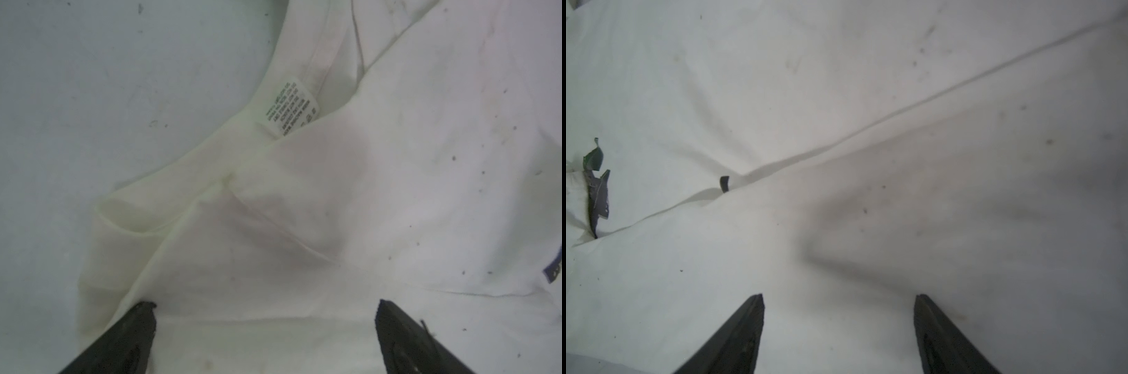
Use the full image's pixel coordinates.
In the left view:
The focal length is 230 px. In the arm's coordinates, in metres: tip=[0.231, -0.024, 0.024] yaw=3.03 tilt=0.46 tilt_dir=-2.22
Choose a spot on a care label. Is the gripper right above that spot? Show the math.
Care label: at (292, 110)
Where the gripper would land: (247, 294)
Error right in the picture: about 0.021 m
Error up in the picture: about 0.080 m
Picture right, in the arm's axes = (cos(yaw), sin(yaw)) = (cos(3.03), sin(3.03)) = (-0.994, 0.111)
Picture up, in the arm's axes = (-sin(yaw), cos(yaw)) = (-0.111, -0.994)
Move = error right * picture right + error up * picture up = 0.021 * (-0.994, 0.111) + 0.080 * (-0.111, -0.994) = (-0.030, -0.077) m
Goal = tip + move = (0.231, -0.024) + (-0.030, -0.077) = (0.201, -0.101) m
Distance to move = sqrt((-0.030)^2 + (-0.077)^2) = 0.083 m
Lined up (within 0.02 m)? 0.083 >= 0.02, so no
